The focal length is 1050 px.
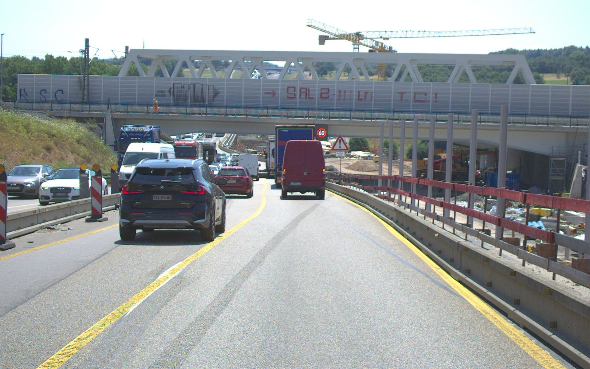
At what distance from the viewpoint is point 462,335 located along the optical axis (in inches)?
371

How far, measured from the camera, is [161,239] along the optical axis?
20749mm

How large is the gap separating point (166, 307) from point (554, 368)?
4487 mm

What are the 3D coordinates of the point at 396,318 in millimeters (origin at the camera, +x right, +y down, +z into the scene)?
(1041, 1370, 10555)

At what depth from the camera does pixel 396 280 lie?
45.8 ft

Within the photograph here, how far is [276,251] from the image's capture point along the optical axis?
18.4 m

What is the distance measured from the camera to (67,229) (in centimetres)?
2358

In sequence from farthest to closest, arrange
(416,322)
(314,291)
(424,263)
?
(424,263)
(314,291)
(416,322)

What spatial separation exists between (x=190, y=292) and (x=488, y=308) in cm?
347

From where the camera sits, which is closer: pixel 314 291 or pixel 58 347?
pixel 58 347

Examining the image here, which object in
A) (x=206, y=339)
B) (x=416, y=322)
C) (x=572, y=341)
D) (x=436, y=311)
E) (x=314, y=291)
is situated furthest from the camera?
(x=314, y=291)

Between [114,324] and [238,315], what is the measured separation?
1.28 m

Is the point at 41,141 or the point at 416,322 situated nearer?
the point at 416,322

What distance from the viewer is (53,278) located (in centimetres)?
1370

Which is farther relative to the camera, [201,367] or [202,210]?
[202,210]

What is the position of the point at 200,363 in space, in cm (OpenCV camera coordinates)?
(-70, 138, 801)

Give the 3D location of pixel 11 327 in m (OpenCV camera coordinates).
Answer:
(-2.56, 1.33, 9.57)

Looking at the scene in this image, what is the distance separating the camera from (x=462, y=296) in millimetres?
12315

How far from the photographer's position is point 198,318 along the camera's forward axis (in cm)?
1026

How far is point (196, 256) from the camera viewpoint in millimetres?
16922

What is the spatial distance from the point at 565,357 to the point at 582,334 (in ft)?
0.96

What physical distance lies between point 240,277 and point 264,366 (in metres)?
6.17

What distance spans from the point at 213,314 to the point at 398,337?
221cm
